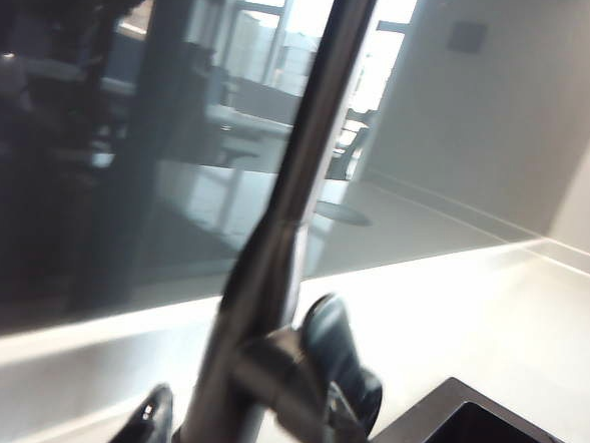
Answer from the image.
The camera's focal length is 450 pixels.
The faucet pipe located at (300,189) appears at a camera distance of 223 millimeters.
Looking through the camera, the point at (105,302) is about 259 millimeters away.
The distance between the camera and the point at (244,357) comes out to 227 millimeters.
Along the camera's viewing axis, the point at (384,166) is 445 millimeters out.
The range from the camera to the point at (413,347) is 470 millimeters.
Comparing the point at (367,311) with the point at (34,164), the nearer to the camera is the point at (34,164).
In this image, the depth of the point at (554,356) is roughly 562 millimeters.
